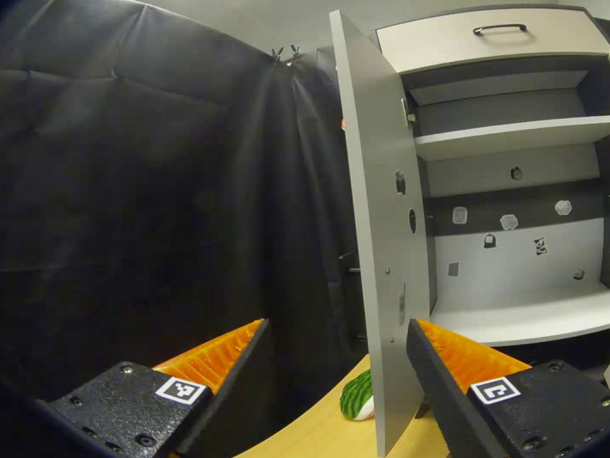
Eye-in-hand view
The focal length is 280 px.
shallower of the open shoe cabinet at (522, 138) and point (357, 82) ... point (357, 82)
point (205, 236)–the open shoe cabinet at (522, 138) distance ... 70.4 centimetres
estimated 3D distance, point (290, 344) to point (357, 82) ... 76.7 centimetres
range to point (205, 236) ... 60.5 centimetres
